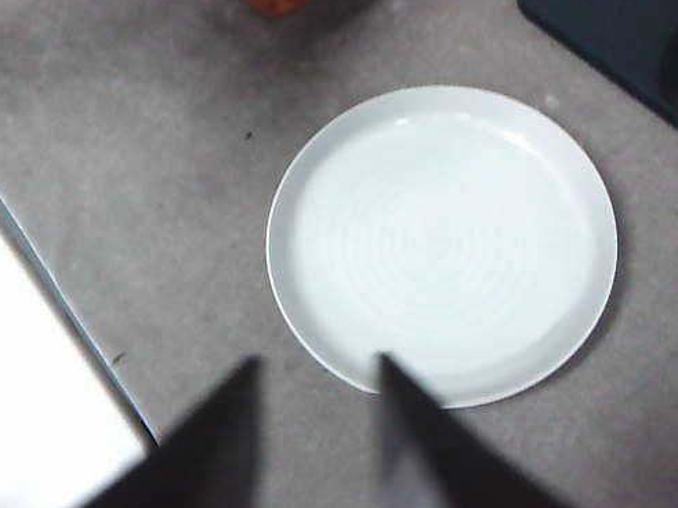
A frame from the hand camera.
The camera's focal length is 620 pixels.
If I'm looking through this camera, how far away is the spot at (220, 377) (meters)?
Approximately 0.350 meters.
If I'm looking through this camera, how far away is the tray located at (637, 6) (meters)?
Approximately 0.387 meters.
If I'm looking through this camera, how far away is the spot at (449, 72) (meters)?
Approximately 0.396 meters.
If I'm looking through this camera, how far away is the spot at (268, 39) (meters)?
Approximately 0.428 meters.
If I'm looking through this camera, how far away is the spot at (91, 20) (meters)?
Approximately 0.461 meters.
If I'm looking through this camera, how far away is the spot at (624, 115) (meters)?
Approximately 0.367 meters.
